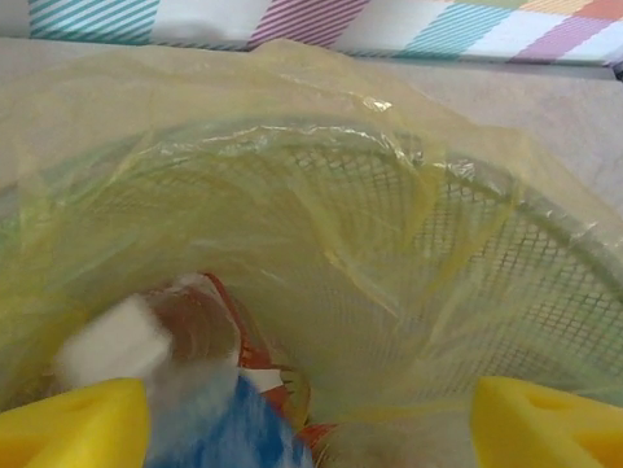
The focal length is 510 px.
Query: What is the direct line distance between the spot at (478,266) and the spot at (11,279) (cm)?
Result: 13.9 cm
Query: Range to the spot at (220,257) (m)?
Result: 0.199 m
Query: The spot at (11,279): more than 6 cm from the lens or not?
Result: yes
